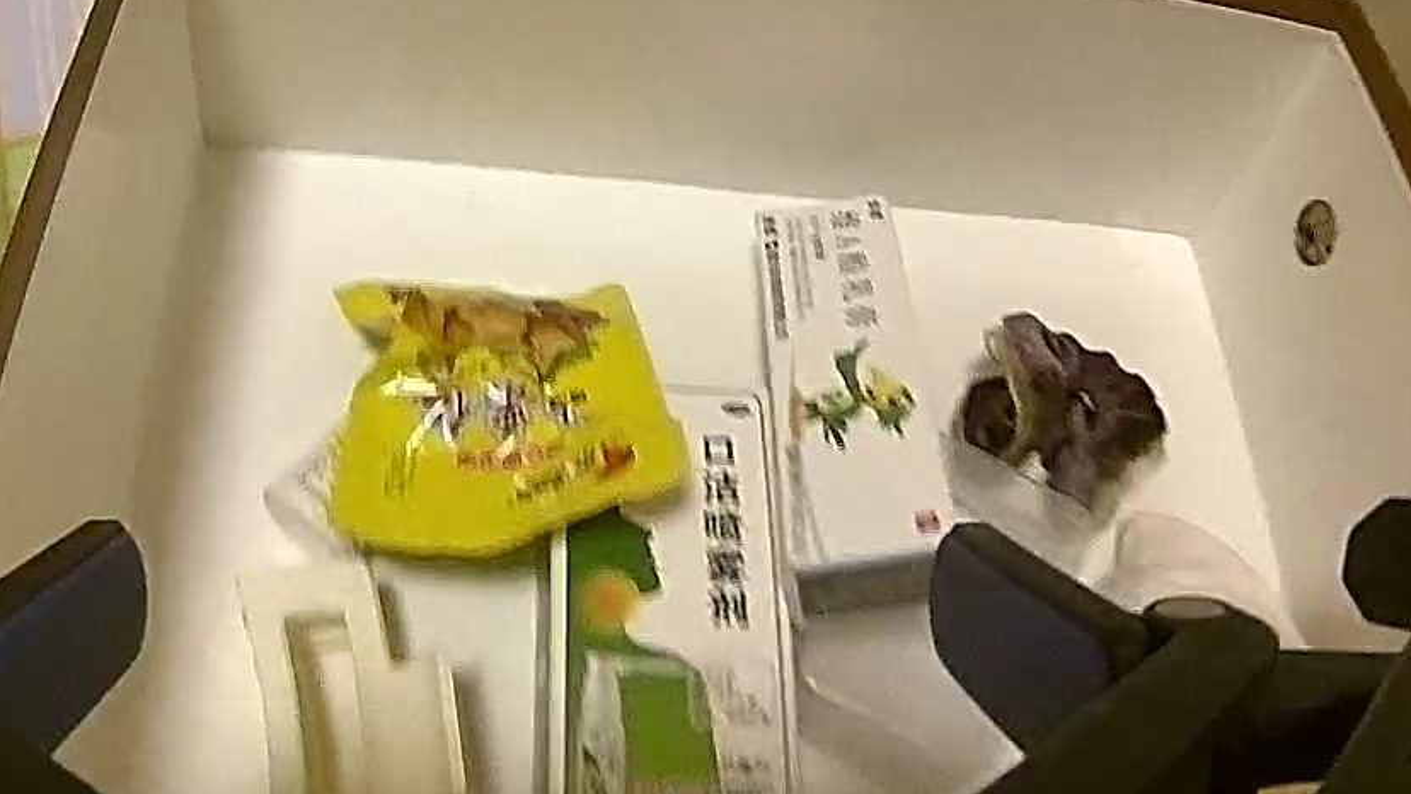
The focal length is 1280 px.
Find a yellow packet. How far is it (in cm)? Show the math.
Location: (505, 426)
Edge pixels: (341, 420), (680, 427)
Size in the image = √((680 − 341)² + (427 − 420)²) = 339 px
Actual size ≈ 8.1 cm
Distance from the camera = focal length × actual size ÷ size in the image = 1280 × 8.1 ÷ 339 = 30.6 cm
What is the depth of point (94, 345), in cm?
27.2
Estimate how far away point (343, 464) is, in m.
0.292
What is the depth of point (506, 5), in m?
0.340
